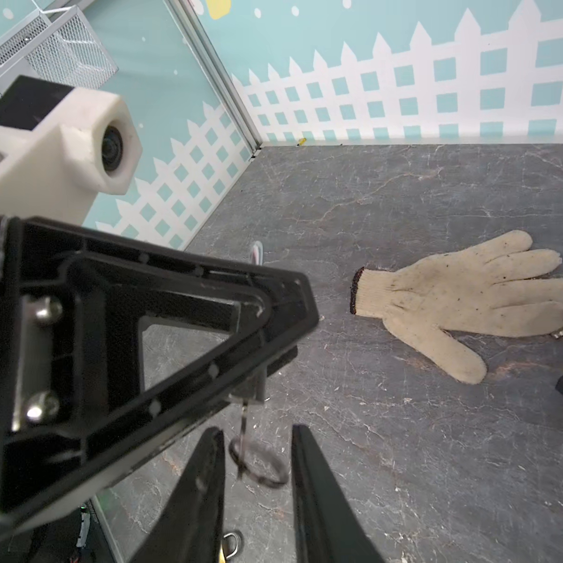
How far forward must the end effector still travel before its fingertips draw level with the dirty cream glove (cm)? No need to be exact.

24 cm

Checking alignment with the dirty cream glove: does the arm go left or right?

right

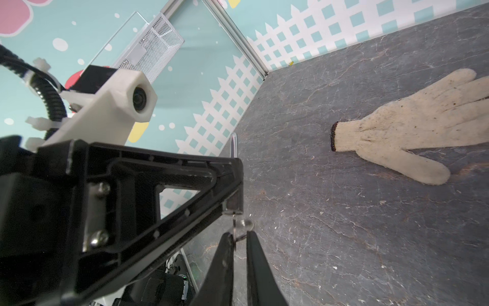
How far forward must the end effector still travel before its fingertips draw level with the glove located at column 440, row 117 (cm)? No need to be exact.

17 cm

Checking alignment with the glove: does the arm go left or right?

right

